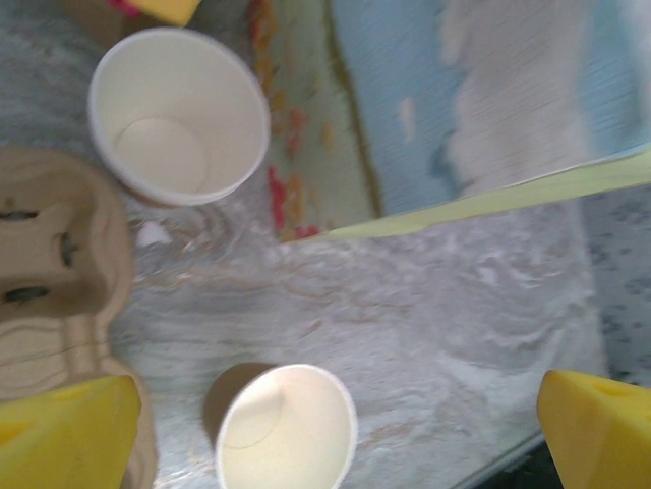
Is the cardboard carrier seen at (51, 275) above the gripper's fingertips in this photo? Yes.
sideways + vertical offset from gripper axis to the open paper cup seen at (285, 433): 3.7 centimeters left and 18.5 centimeters down.
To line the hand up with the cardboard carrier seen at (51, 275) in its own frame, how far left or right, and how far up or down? 17.2 centimeters left and 4.8 centimeters down.
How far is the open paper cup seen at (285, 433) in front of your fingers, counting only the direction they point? 13.9 centimeters.
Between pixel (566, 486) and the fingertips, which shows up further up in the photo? The fingertips.
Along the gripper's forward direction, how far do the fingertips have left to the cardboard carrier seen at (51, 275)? 13.8 centimeters.
